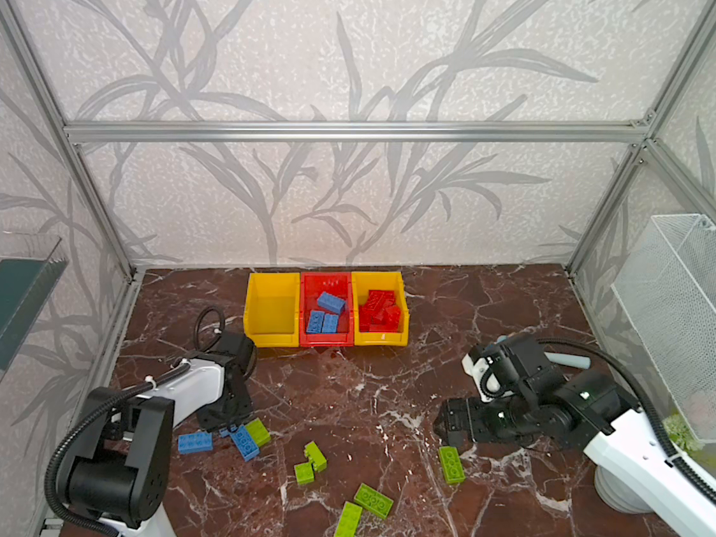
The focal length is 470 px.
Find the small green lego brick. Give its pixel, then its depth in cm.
(304, 473), 87.4 cm
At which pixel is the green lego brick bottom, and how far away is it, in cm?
(349, 520), 81.7 cm
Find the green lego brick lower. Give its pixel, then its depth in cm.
(367, 496), 84.1 cm
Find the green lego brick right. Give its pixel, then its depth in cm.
(454, 470), 87.3 cm
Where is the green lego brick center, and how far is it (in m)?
(313, 453), 0.887 m
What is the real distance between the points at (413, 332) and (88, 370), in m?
0.760
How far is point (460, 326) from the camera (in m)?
1.111
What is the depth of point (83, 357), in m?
1.073
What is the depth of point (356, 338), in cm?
104.2
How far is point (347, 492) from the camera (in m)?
0.866
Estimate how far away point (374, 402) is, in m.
0.985
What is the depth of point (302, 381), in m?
1.020
